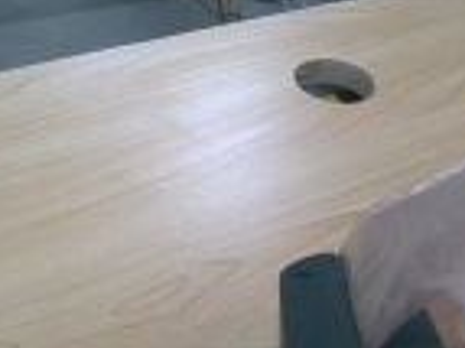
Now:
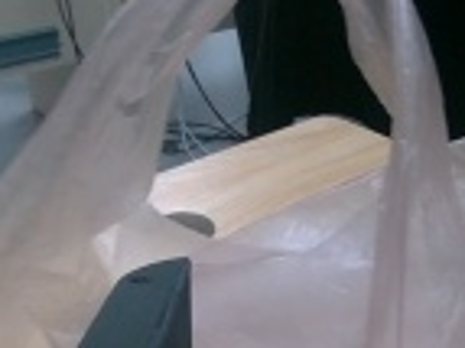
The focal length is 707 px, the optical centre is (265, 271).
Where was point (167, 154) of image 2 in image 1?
[260, 2]
